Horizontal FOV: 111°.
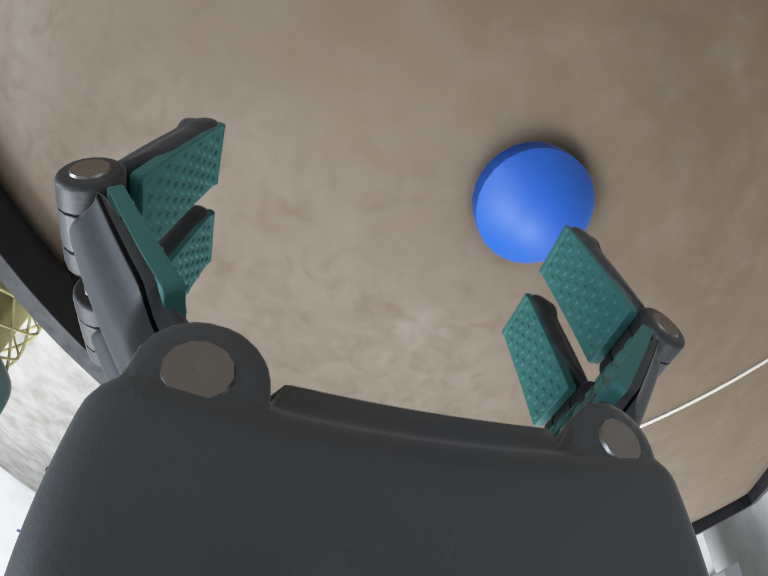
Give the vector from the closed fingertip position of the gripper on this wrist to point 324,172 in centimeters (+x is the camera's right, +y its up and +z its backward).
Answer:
(-4.0, 6.2, -13.2)

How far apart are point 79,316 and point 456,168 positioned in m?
0.24

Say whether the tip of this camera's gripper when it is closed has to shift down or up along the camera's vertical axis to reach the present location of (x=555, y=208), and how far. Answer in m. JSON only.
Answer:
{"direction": "up", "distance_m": 0.035}

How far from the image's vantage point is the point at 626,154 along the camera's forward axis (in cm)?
24.5

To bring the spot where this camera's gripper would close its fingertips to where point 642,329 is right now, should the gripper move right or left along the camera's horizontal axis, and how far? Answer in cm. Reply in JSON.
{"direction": "right", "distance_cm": 6.2}

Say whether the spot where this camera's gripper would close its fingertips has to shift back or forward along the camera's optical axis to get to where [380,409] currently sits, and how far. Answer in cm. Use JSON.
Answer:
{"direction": "back", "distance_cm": 8.2}

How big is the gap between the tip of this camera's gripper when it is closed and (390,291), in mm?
193

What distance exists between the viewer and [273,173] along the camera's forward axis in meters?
0.26

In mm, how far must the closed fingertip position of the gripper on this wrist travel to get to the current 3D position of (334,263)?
180

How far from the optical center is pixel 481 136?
0.801ft

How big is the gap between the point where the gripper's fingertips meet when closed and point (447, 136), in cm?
14.9

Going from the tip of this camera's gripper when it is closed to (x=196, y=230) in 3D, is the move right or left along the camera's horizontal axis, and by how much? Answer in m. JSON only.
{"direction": "left", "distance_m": 0.056}

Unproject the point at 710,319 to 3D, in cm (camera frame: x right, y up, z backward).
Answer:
(37.0, -3.6, -34.4)

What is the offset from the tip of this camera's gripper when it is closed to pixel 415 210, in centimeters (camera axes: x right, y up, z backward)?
(2.2, 3.9, -14.9)

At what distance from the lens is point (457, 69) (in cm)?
21.8

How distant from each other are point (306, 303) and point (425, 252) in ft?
0.35

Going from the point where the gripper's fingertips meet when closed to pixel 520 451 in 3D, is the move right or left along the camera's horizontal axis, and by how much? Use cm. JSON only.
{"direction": "right", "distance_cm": 1.6}

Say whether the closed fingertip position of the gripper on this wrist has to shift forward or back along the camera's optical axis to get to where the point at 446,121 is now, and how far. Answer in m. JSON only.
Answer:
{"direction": "forward", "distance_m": 0.111}

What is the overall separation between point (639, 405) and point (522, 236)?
20.1 centimetres

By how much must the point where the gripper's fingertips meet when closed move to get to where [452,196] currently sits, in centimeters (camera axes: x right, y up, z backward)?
(4.8, 4.8, -14.3)
